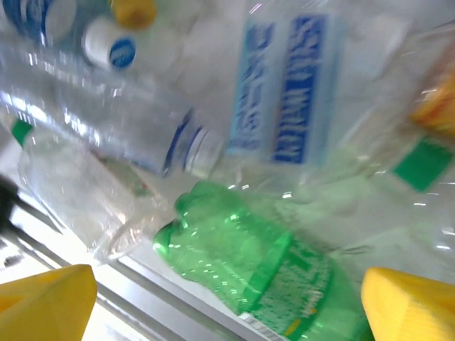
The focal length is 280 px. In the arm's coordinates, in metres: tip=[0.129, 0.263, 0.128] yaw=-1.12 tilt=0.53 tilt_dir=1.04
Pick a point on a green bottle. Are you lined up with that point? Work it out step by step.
Green bottle: pixel (288, 290)
Going straight down, the gripper lands at: (270, 234)
Offset right in the image ≈ 0.013 m
Offset up in the image ≈ -0.026 m
Image right, in the arm's axes = (cos(yaw), sin(yaw)) = (cos(-1.12), sin(-1.12)) = (0.436, -0.900)
Image up, in the arm's axes = (-sin(yaw), cos(yaw)) = (0.900, 0.436)
Move = offset right * image right + offset up * image up = 0.013 * (0.436, -0.900) + (-0.026) * (0.900, 0.436) = (-0.018, -0.023) m
Target = tip + move = (0.129, 0.263) + (-0.018, -0.023) = (0.111, 0.240) m
Length of the move = sqrt((-0.018)^2 + (-0.023)^2) = 0.029 m
Lined up (within 0.02 m)? 0.029 >= 0.02, so no
